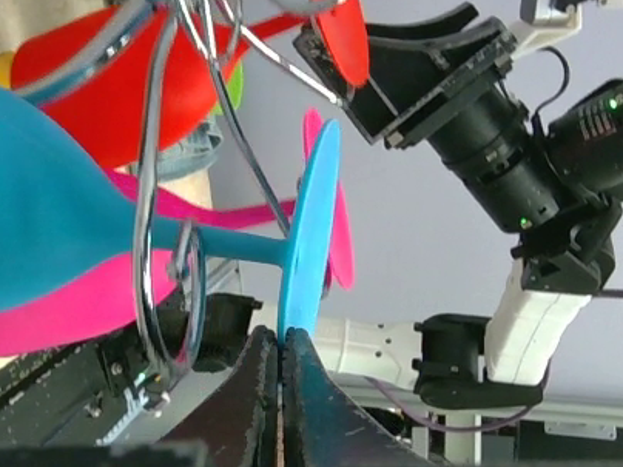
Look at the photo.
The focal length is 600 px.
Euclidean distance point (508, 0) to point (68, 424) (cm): 74.6
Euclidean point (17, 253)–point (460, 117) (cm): 31.5
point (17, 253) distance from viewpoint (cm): 13.7
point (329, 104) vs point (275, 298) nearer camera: point (329, 104)
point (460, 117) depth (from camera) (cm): 39.5
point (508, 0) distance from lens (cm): 81.6
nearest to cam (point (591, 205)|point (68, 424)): point (591, 205)
